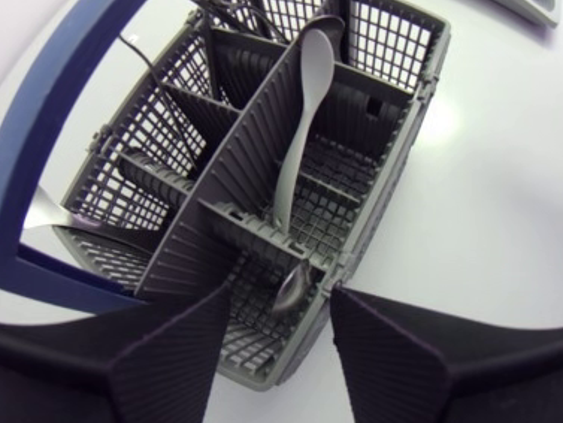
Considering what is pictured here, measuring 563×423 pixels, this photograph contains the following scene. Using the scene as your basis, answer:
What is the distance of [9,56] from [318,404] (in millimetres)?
683

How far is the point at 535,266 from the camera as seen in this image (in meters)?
0.222

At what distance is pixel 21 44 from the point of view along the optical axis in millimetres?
416

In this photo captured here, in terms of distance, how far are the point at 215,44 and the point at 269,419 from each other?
27.1 centimetres

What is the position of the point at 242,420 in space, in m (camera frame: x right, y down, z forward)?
(-0.030, 0.164, 0.228)

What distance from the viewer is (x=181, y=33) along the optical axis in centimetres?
18.4

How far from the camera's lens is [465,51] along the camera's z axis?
283mm

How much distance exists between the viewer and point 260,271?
9.69 inches

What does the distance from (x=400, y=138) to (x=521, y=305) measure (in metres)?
0.192

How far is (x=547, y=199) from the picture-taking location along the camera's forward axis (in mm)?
233

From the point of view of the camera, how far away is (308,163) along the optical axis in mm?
256

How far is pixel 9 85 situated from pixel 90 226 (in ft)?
1.491

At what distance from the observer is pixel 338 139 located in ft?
0.787

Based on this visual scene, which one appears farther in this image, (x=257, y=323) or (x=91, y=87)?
(x=91, y=87)

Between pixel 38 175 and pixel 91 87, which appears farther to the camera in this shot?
pixel 91 87

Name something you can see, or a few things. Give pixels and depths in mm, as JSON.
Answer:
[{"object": "spoon", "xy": [303, 127], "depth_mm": 188}]

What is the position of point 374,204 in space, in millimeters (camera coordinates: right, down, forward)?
(39, -3, 138)

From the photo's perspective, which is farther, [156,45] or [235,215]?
[156,45]
